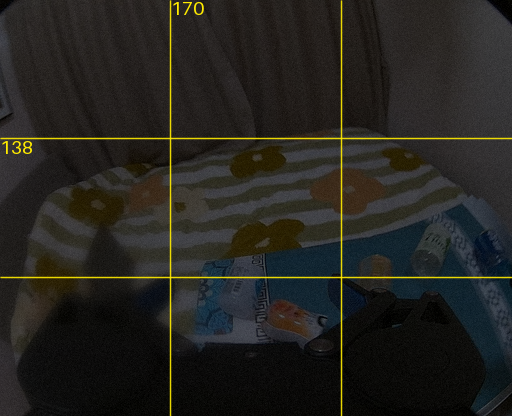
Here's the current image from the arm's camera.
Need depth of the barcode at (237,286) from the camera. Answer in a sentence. The barcode at (237,286) sits about 35 centimetres away.
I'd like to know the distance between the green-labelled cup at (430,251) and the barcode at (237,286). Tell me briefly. Just about 32 centimetres.
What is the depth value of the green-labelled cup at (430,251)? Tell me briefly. Close to 31 centimetres.
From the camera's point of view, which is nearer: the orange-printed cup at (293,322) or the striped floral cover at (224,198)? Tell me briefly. The orange-printed cup, I think.
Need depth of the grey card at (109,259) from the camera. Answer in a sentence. I'd say 64 centimetres.
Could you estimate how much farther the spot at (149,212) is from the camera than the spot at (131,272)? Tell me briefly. Looks like 25 centimetres.
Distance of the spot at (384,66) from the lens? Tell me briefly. Close to 103 centimetres.
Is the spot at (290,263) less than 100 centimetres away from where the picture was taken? Yes.
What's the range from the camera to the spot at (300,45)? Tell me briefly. Looks like 106 centimetres.
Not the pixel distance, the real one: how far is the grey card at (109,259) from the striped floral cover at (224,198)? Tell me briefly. Roughly 52 centimetres.
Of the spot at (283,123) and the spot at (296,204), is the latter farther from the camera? No.
